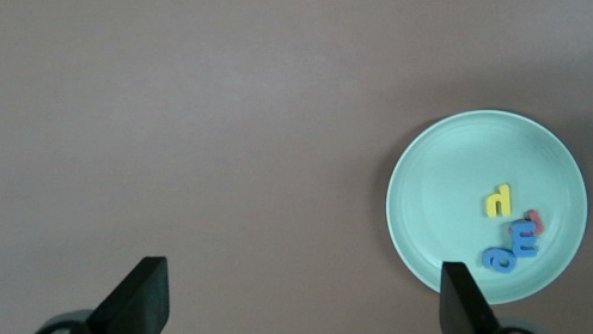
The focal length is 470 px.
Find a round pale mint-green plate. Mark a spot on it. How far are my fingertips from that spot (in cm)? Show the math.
Where the fingertips would meet: pixel (305, 284), depth ≈ 16.4 cm
Round pale mint-green plate: pixel (468, 155), depth ≈ 48.3 cm
Ahead = object depth - fingertip depth = 48.3 - 16.4 = 31.9 cm
Right of the fingertips ≈ 14.9 cm
Down from the fingertips ≈ -1.5 cm
Total distance = sqrt(ahead^2 + right^2 + down^2) = sqrt(31.9^2 + 14.9^2 + (-1.5)^2) = 35.2 cm
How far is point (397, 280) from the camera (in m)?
0.500
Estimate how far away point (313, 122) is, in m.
0.498
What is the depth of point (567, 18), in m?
0.473
